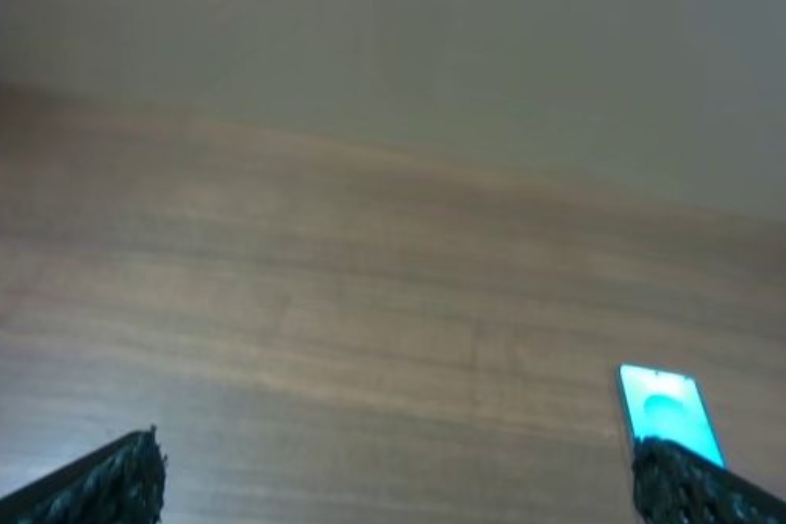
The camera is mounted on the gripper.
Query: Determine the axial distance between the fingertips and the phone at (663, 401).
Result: Estimated 0.258 metres.
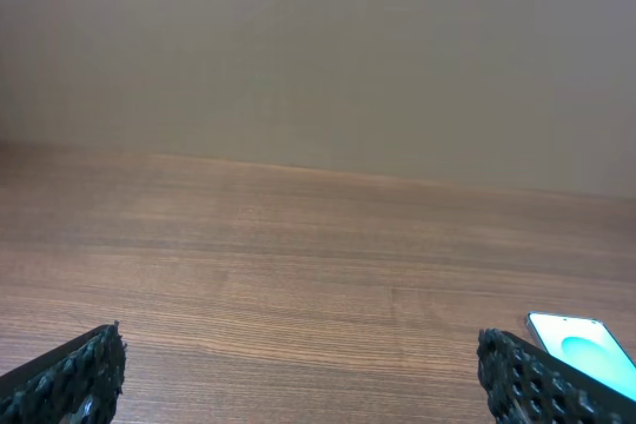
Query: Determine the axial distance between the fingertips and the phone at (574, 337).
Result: Estimated 0.181 metres.
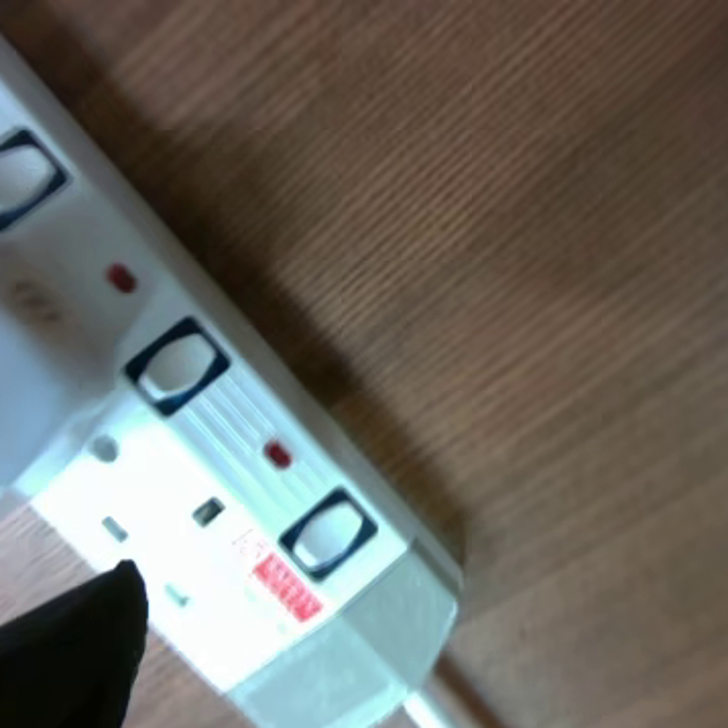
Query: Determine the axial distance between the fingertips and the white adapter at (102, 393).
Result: Estimated 0.055 metres.
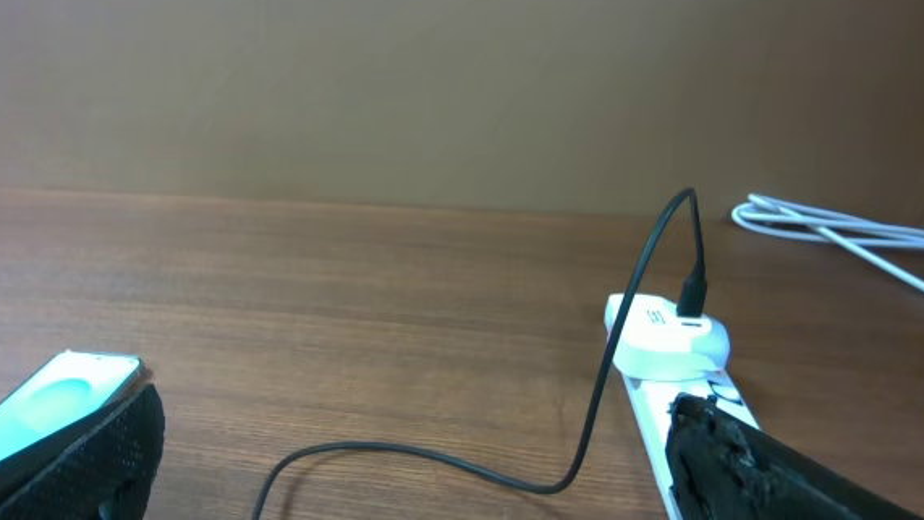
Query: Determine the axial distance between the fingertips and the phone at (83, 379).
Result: Estimated 0.204 metres.
